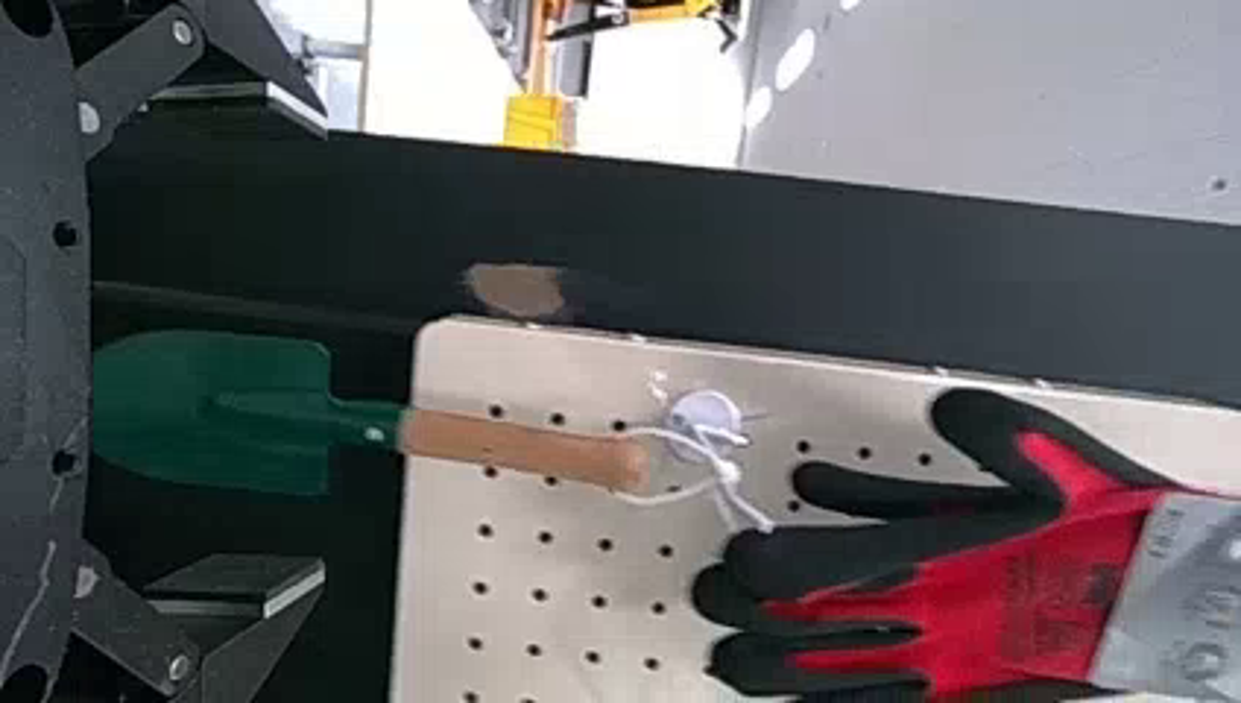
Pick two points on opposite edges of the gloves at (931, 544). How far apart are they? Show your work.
True size ≈ 13.7 cm
Endpoints: (724, 559), (1138, 530)
Size in pixels = √((1138 - 724)² + (559 - 530)²) = 415 px
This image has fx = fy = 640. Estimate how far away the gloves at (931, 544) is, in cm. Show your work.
Depth = focal length · true size / size in pixels = 640 · 13.7 / 415 = 21.1 cm
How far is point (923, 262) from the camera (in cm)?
33.1
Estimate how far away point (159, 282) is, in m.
0.348
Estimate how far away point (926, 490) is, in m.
0.217
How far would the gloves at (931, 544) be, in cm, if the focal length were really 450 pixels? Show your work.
Depth = focal length · true size / size in pixels = 450 · 13.7 / 415 = 14.9 cm
